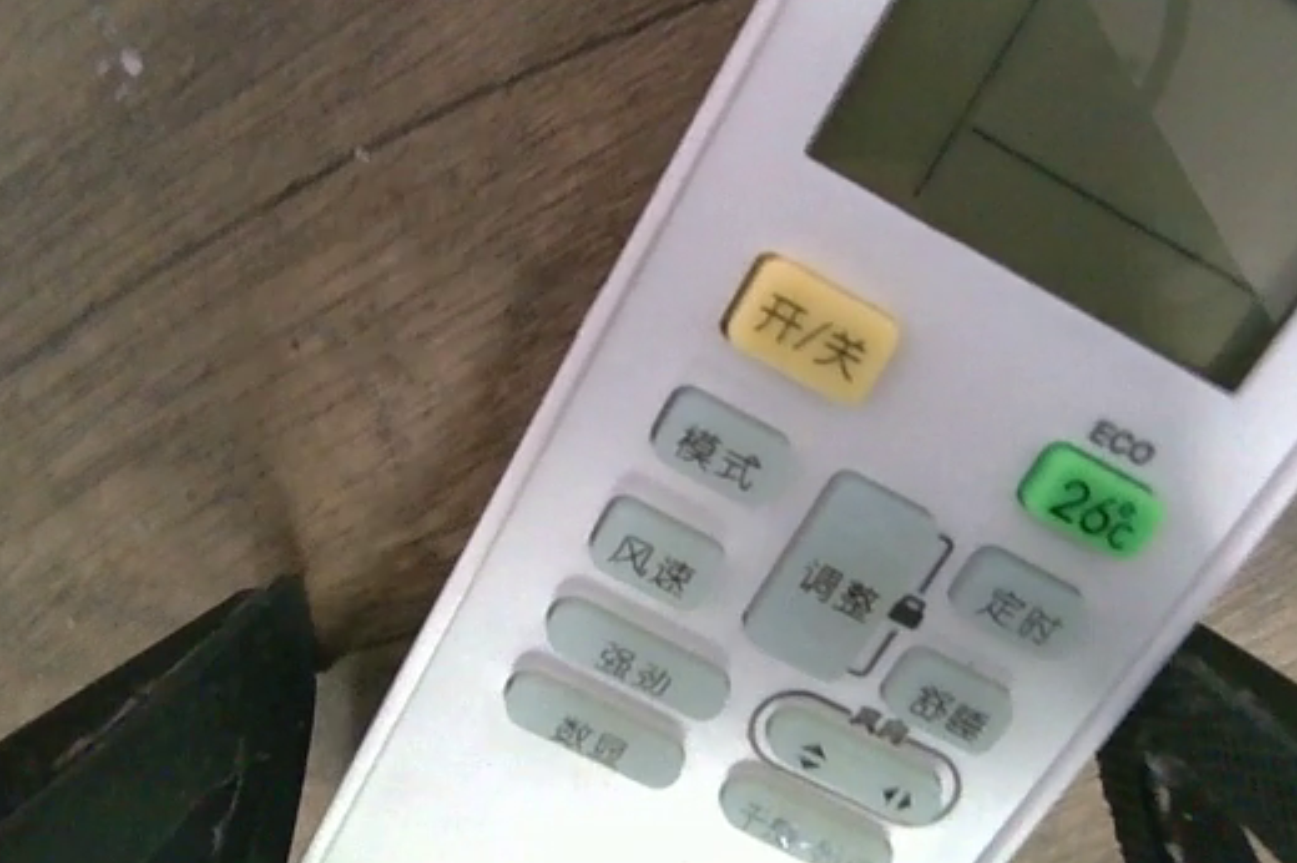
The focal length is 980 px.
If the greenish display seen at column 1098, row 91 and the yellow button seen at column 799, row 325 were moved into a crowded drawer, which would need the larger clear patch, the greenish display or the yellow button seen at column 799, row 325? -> The greenish display
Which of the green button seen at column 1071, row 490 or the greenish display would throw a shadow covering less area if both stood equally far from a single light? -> The green button
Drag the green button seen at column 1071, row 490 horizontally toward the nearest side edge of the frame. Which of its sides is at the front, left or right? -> Right
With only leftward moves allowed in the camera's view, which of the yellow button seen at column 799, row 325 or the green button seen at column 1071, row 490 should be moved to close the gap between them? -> The green button
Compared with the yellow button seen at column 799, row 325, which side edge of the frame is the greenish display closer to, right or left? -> Right
